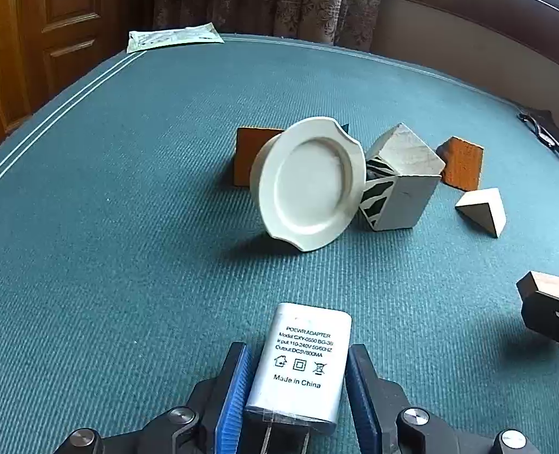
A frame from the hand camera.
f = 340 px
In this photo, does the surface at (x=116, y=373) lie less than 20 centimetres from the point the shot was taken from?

yes

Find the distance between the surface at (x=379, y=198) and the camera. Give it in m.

The depth is 0.175 metres.

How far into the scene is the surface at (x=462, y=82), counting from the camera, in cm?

Its depth is about 48.8 centimetres.

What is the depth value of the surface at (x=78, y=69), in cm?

Its depth is about 79.3 centimetres.

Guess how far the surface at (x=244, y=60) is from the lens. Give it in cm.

The camera is 38.5 centimetres from the surface at (x=244, y=60).

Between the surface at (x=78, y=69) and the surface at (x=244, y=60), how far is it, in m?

Best guess: 0.741 metres.

